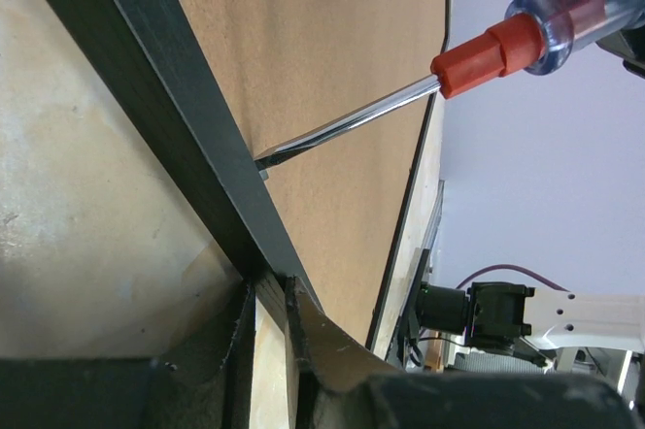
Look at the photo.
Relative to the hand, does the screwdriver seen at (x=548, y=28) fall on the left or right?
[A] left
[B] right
B
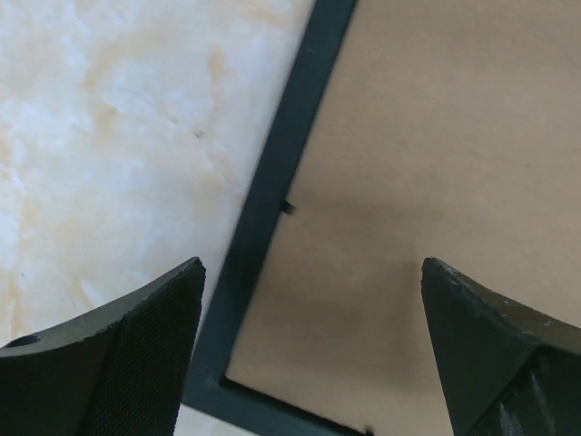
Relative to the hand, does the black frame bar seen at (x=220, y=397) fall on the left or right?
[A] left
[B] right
A
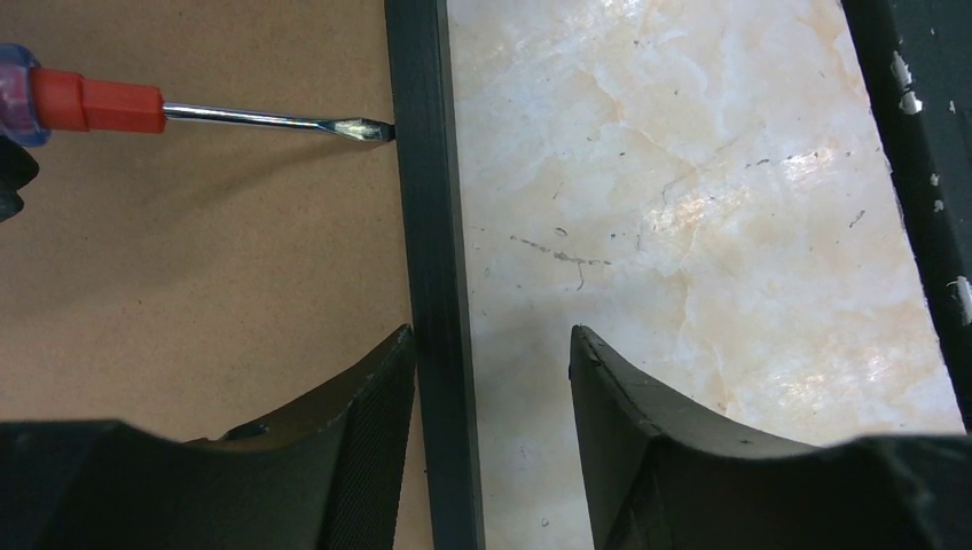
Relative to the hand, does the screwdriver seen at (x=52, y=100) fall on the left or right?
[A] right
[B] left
B
